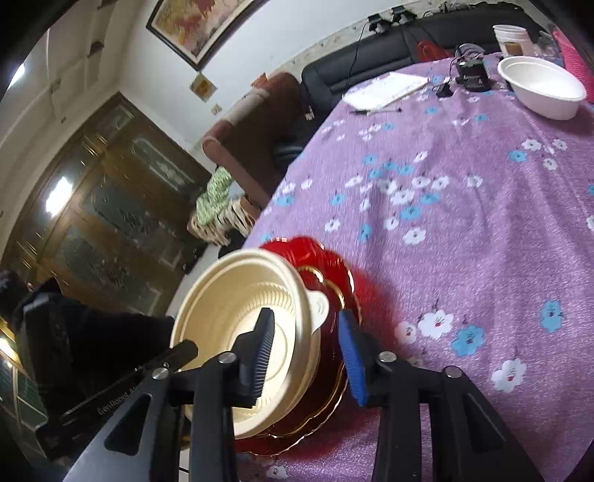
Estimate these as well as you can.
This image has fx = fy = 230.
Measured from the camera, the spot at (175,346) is 154 mm away.
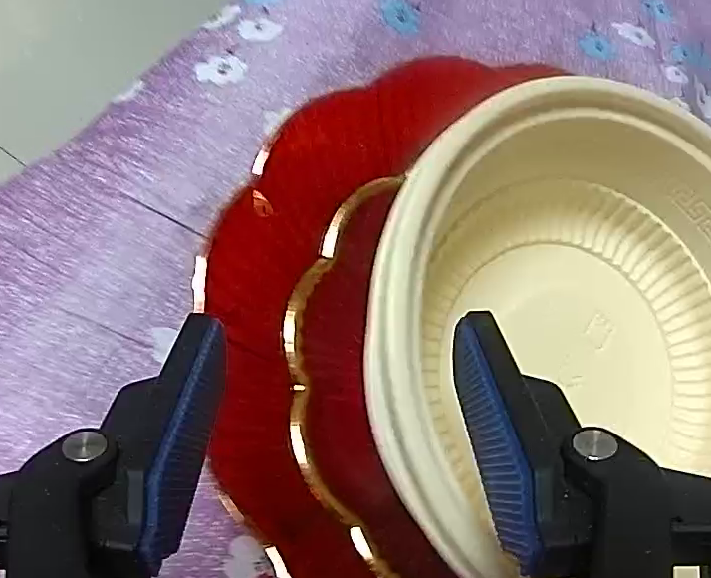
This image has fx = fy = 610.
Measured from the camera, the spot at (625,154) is 161 mm away.
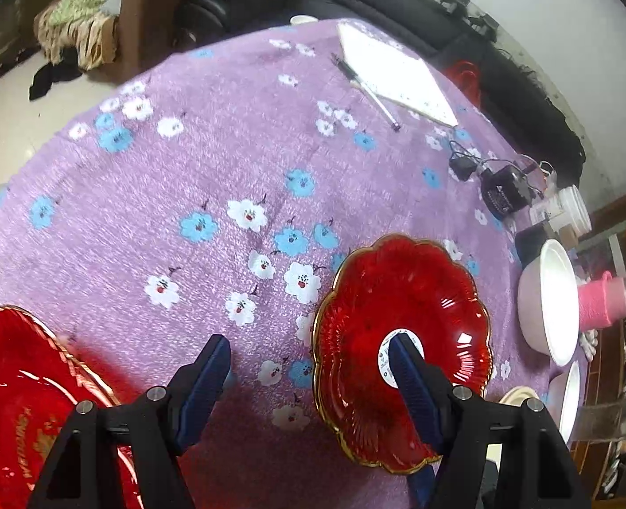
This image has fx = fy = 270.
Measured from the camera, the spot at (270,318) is 150 mm away.
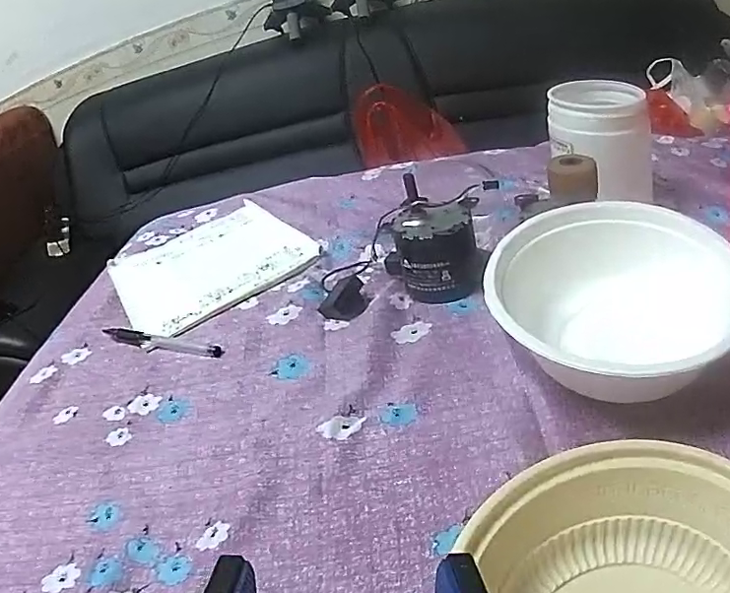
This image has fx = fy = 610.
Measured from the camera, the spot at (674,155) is 552 mm away.
